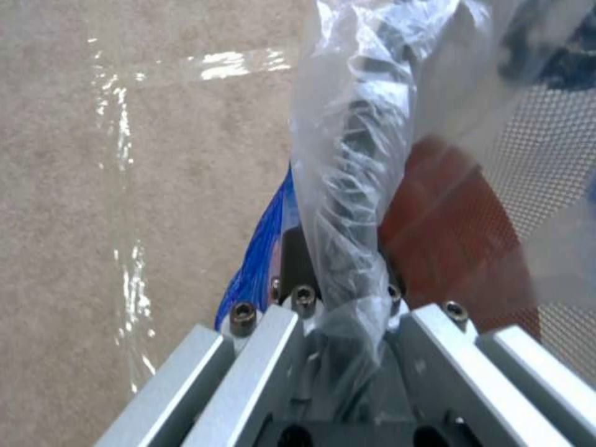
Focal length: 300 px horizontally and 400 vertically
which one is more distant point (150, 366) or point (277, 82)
point (277, 82)

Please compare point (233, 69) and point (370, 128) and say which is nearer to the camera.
point (370, 128)

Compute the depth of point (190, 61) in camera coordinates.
approximately 51.7 centimetres

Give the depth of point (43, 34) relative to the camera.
approximately 47.8 centimetres

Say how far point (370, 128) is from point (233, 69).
approximately 48.8 centimetres

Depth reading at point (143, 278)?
approximately 38.9 centimetres

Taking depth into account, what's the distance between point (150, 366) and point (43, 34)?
approximately 43.7 centimetres

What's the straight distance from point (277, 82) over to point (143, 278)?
approximately 32.6 centimetres

